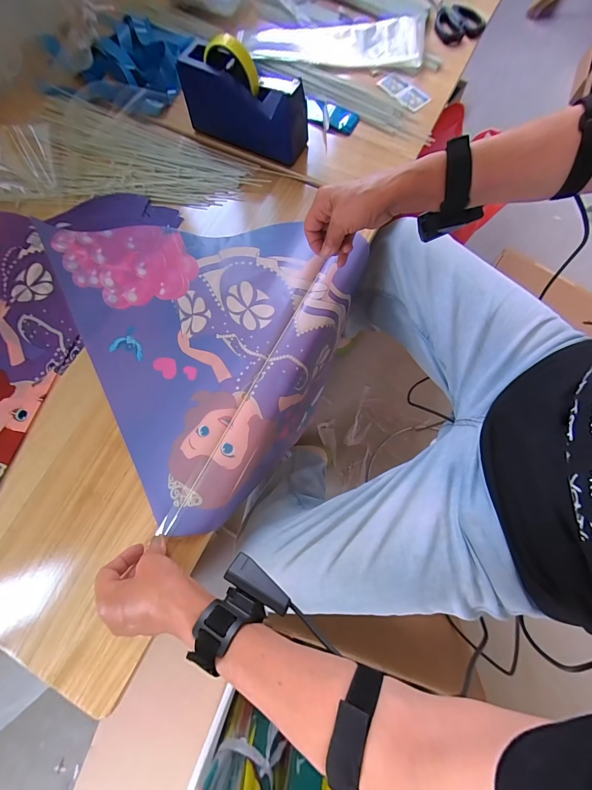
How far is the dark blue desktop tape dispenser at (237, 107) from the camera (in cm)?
50.0
